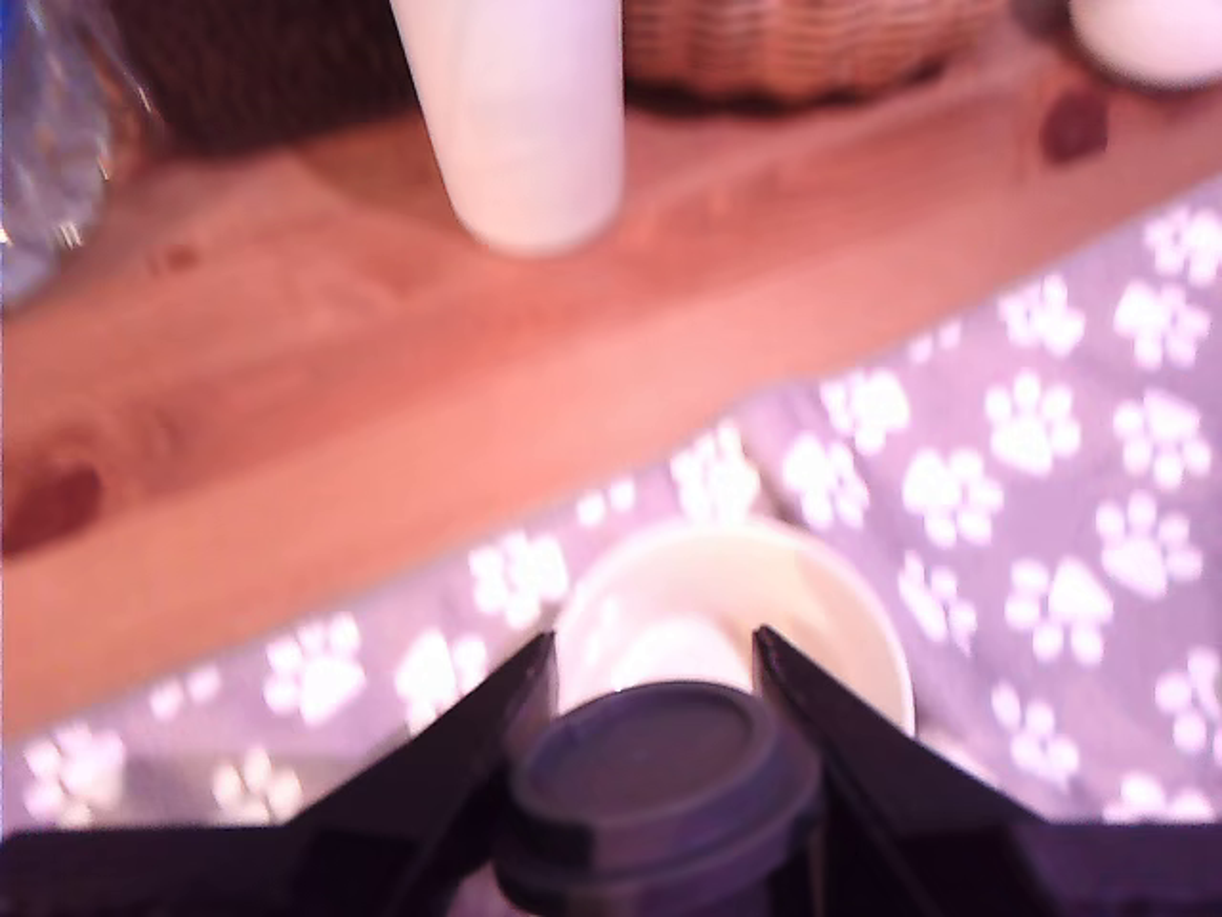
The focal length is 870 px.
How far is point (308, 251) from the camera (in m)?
0.343
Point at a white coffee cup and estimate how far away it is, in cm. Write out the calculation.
Location: (850, 621)
Edges: (567, 608), (891, 626)
Apparent size = √((891 − 567)² + (626 − 608)²) = 324 px
Physical size ≈ 7.7 cm
Depth = focal length × physical size ÷ apparent size = 870 × 7.7 ÷ 324 = 20.7 cm
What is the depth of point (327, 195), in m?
0.353
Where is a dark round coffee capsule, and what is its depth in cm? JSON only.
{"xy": [659, 788], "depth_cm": 8.2}
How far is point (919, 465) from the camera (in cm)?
29.2
